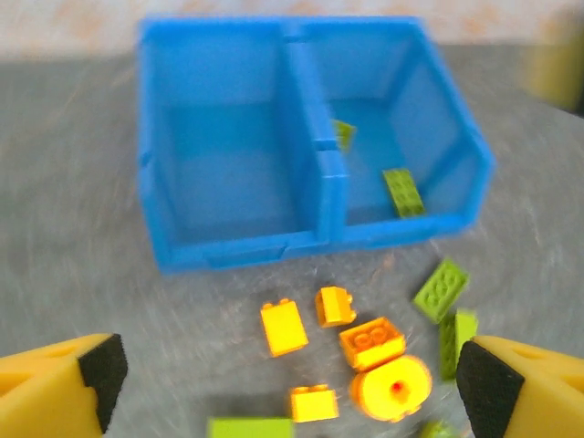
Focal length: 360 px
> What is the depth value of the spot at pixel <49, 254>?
The z-distance from the camera to the spot at pixel <49, 254> is 34.3 cm.
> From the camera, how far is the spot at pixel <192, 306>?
The camera is separated from the spot at pixel <192, 306> by 34.0 cm.
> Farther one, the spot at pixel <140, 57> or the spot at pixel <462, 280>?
In this photo, of the spot at pixel <140, 57> and the spot at pixel <462, 280>, the more distant one is the spot at pixel <462, 280>.
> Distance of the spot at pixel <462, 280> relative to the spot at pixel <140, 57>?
In the real scene, the spot at pixel <140, 57> and the spot at pixel <462, 280> are separated by 38.6 cm, point to point.
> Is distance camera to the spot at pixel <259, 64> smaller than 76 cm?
yes
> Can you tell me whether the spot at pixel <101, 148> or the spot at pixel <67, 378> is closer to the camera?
Measured from the camera, the closer of the spot at pixel <101, 148> and the spot at pixel <67, 378> is the spot at pixel <67, 378>.
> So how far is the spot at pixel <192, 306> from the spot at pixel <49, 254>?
A string stretched from the spot at pixel <192, 306> to the spot at pixel <49, 254> would measure 14.8 cm.
